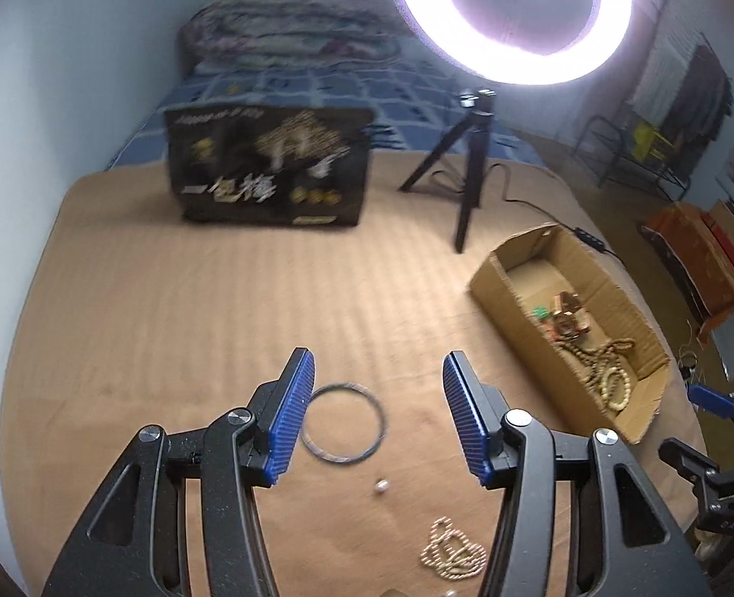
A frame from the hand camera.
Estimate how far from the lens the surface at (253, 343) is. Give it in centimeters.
27.1 cm.
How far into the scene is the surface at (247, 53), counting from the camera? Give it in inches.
27.2 in, roughly.
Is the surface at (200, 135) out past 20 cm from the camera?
Yes
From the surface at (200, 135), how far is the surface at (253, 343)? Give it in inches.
I get 8.8 in.
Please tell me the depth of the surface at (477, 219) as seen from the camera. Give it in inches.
I'd estimate 17.0 in.
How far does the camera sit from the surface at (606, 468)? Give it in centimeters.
About 5.1 cm.
